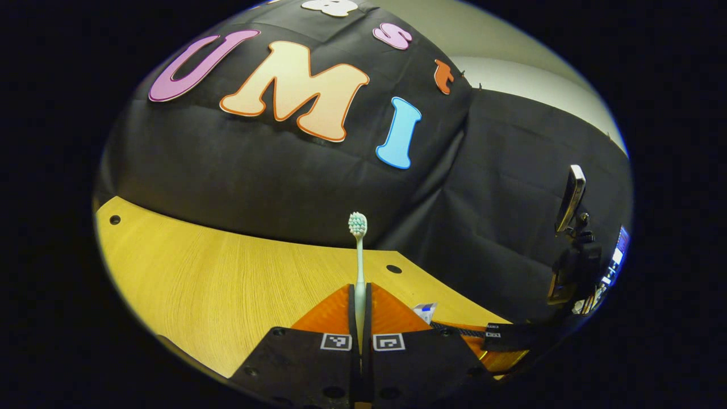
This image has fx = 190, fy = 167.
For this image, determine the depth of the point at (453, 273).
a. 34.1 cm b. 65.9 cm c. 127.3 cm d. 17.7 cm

b. 65.9 cm

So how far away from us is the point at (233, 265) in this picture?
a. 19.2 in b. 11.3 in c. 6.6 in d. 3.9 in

b. 11.3 in

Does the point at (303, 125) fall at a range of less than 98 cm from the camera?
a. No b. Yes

b. Yes

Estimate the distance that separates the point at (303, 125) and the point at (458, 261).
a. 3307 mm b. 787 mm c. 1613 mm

b. 787 mm

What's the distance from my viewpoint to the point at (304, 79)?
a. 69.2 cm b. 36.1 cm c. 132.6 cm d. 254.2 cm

b. 36.1 cm

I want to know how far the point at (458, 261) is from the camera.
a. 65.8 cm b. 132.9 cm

a. 65.8 cm

